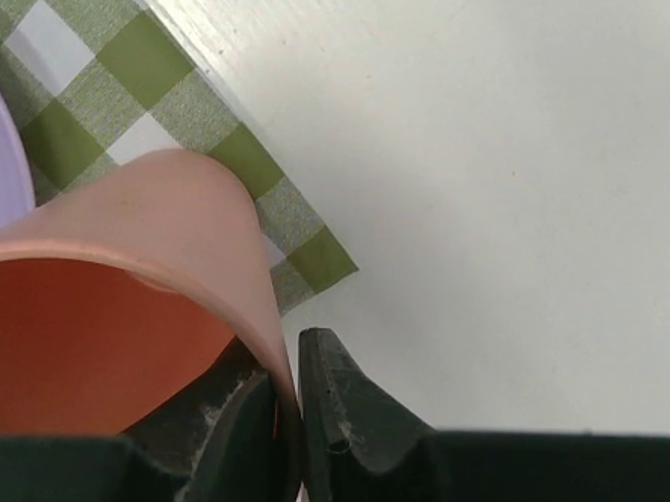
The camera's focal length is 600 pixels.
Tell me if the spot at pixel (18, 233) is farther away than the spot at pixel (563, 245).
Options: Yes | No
No

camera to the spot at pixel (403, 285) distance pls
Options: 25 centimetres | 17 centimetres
25 centimetres

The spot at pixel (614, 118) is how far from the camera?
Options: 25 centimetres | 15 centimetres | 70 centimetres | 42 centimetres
25 centimetres

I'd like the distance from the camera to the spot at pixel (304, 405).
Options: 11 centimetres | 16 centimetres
11 centimetres

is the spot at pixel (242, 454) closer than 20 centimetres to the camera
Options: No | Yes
Yes

